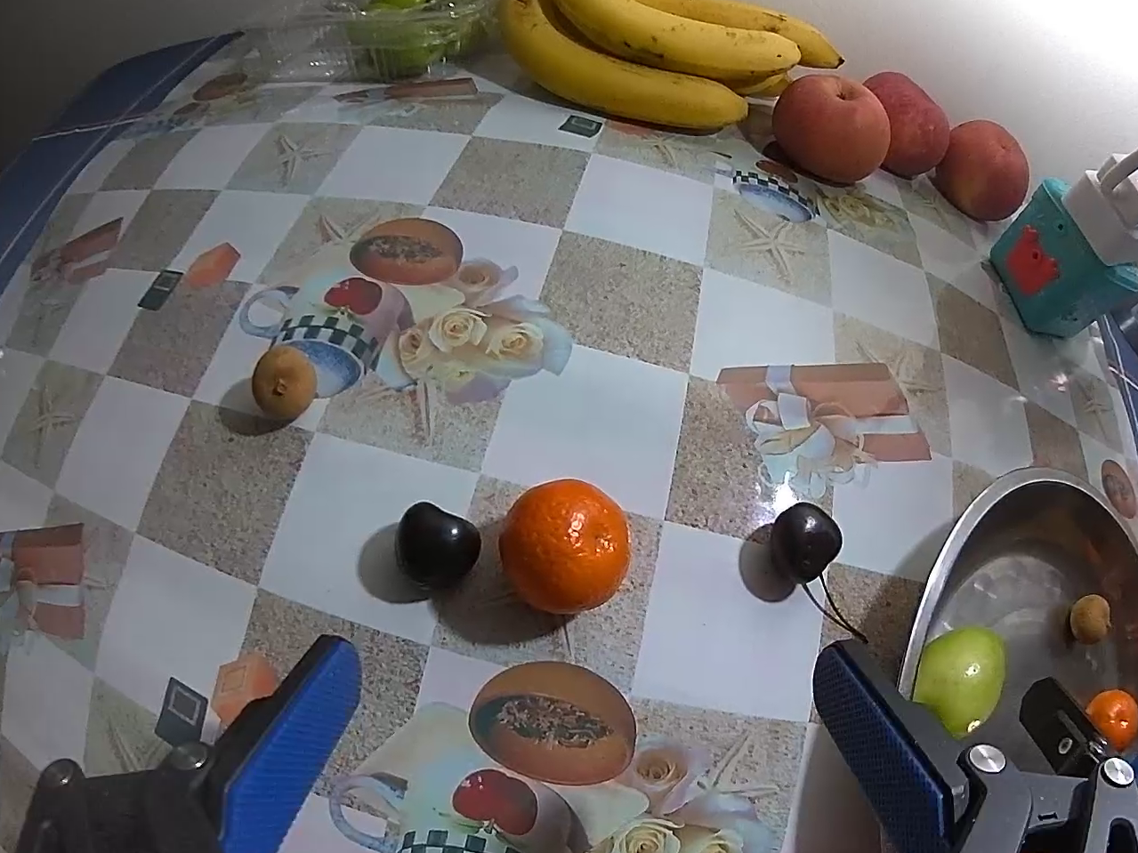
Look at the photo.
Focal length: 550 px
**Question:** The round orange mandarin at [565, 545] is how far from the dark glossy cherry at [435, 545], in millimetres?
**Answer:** Around 40 millimetres

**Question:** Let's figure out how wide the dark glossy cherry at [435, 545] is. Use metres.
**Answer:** Around 0.026 metres

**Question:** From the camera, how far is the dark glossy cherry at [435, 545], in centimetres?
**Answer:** Around 15.8 centimetres

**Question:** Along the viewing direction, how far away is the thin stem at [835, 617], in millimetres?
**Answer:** Around 182 millimetres

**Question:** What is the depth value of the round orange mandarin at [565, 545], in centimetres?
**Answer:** Around 14.8 centimetres

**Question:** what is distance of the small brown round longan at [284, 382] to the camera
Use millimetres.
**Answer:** Around 170 millimetres

